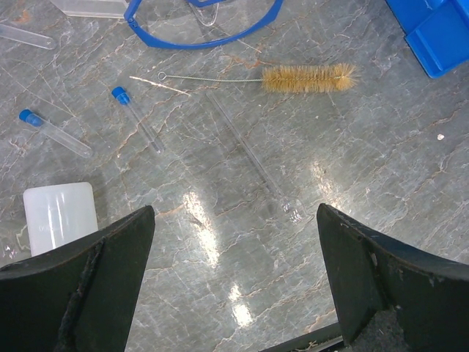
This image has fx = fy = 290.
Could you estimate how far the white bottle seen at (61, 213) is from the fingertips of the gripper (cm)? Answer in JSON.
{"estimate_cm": 20.7}
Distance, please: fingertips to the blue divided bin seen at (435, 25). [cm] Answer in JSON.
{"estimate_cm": 27.5}
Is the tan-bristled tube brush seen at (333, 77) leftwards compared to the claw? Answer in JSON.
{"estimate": false}
